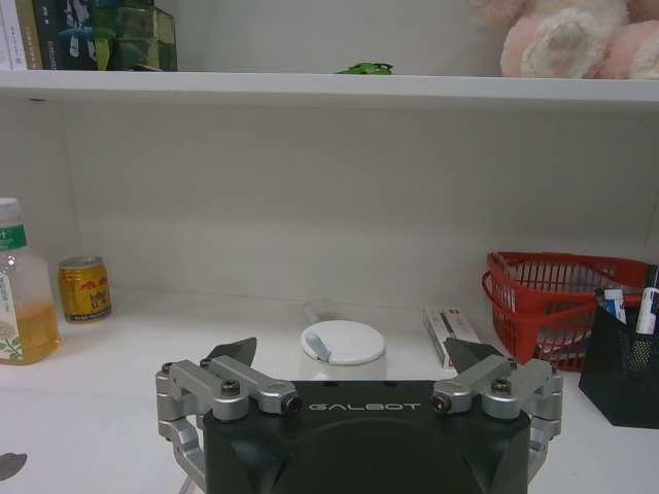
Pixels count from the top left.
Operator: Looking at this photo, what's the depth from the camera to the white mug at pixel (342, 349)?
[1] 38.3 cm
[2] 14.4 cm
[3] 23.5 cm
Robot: [1]
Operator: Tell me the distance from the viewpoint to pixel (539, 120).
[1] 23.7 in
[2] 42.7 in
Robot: [1]
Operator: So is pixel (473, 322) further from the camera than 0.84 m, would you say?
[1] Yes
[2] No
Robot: [2]
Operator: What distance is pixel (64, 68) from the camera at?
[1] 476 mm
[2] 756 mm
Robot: [1]
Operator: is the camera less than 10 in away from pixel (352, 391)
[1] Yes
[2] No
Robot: [1]
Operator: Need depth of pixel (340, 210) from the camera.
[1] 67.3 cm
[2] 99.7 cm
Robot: [1]
